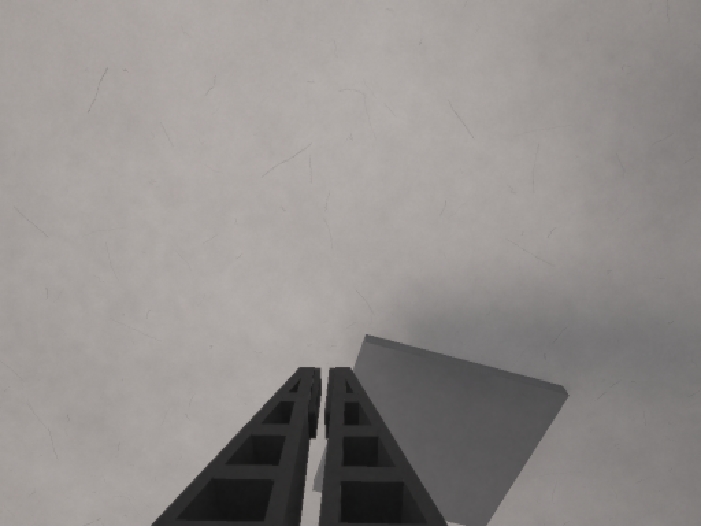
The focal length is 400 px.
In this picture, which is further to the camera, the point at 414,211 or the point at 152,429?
the point at 152,429

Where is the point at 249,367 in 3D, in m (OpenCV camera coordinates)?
(-0.051, 0.053, 0.205)

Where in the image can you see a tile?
[456,422]

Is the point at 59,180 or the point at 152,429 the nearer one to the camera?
the point at 59,180

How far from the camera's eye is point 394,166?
0.539 ft

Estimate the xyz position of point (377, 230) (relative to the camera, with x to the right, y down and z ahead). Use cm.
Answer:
(1.2, -1.4, 17.5)

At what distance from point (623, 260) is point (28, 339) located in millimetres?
285

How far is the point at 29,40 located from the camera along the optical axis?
5.92 inches

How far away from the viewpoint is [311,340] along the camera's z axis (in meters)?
0.20

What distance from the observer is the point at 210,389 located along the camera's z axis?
212mm

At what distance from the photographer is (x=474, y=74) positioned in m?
0.15

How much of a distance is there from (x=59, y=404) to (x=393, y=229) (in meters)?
0.20

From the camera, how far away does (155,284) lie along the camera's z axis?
7.42 inches

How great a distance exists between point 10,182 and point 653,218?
0.27 meters

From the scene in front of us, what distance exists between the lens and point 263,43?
14.8cm

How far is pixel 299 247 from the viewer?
17.9 centimetres

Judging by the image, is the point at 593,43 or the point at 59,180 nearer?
the point at 593,43

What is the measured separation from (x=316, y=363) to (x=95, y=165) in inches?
5.21
